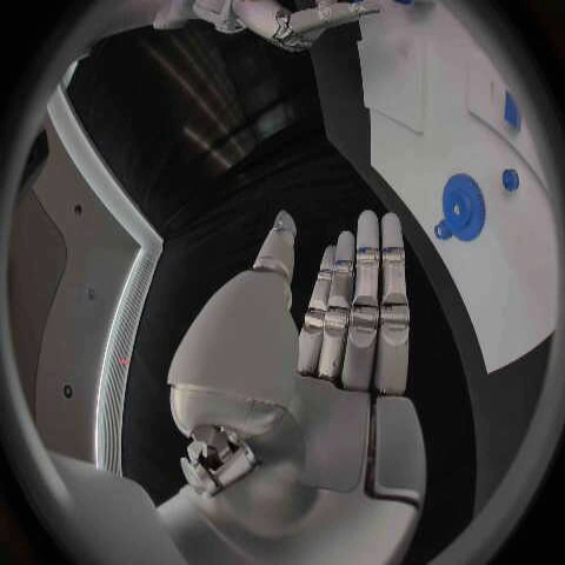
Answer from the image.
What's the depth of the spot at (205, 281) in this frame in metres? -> Its depth is about 1.077 metres.
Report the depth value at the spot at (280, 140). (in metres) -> Depth: 1.081 metres.
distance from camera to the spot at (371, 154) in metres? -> Depth: 0.304 metres.
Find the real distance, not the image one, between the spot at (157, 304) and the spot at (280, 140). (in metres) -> About 1.560 metres.
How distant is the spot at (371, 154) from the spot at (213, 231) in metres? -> Close to 1.269 metres.
